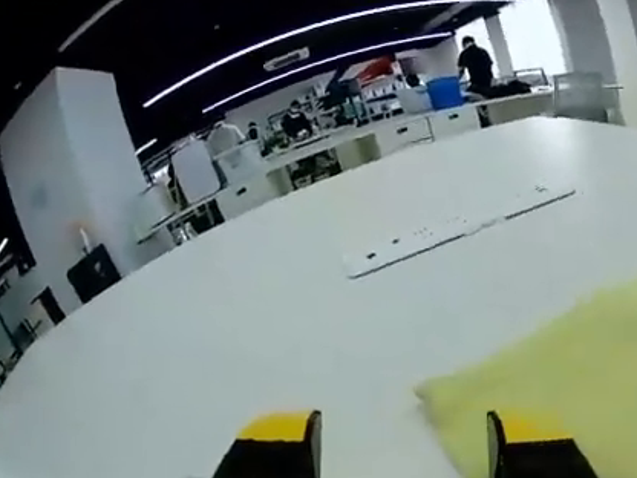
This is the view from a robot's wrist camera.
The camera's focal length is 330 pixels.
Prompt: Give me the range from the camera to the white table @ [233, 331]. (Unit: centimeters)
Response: 33 centimeters.

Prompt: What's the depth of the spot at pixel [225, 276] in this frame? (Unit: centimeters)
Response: 49 centimeters.

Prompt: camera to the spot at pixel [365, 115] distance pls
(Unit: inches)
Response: 219 inches.

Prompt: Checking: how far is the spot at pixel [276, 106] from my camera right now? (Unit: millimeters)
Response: 6415 millimeters.

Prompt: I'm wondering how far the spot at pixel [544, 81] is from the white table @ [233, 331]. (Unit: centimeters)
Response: 466 centimeters.

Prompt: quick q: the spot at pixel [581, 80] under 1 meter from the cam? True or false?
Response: False.

